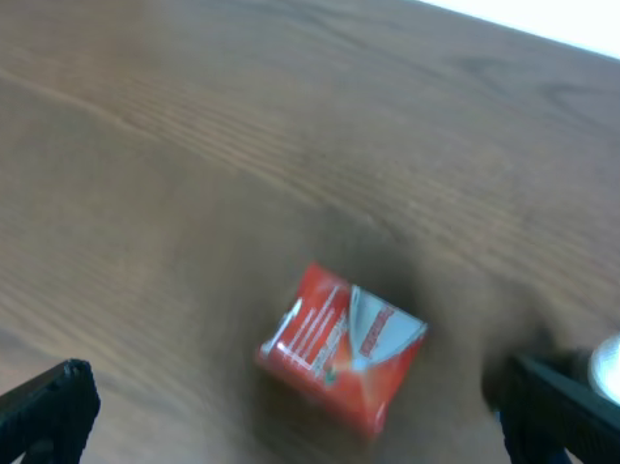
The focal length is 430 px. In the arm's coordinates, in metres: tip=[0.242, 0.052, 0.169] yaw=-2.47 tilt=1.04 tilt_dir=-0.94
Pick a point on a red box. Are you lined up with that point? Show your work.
Red box: at (343, 345)
Spot straight below the gripper: (262, 458)
Error right in the image ≈ 0.044 m
Error up in the image ≈ 0.056 m
Image right, in the arm's axes = (cos(yaw), sin(yaw)) = (cos(-2.47), sin(-2.47)) = (-0.783, -0.622)
Image up, in the arm's axes = (-sin(yaw), cos(yaw)) = (0.622, -0.783)
Move = error right · image right + error up · image up = 0.044 · (-0.783, -0.622) + 0.056 · (0.622, -0.783) = (0.000, -0.071) m
Goal = tip + move = (0.242, 0.052) + (0.000, -0.071) = (0.242, -0.019) m
Length of the move = √(0.000² + (-0.071)²) = 0.071 m
Lined up (within 0.02 m)? 0.071 ≥ 0.02, so no
